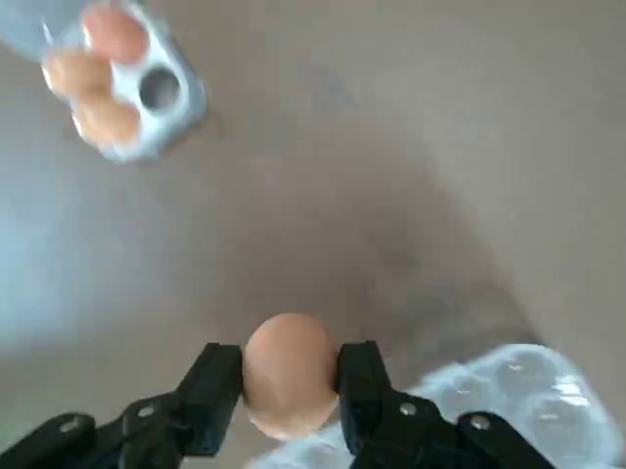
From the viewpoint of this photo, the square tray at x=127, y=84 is 32 cm away.
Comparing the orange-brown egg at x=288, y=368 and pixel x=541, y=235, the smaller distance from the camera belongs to the orange-brown egg at x=288, y=368.
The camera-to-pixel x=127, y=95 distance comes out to 32 cm.
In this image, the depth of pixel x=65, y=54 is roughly 30 cm.
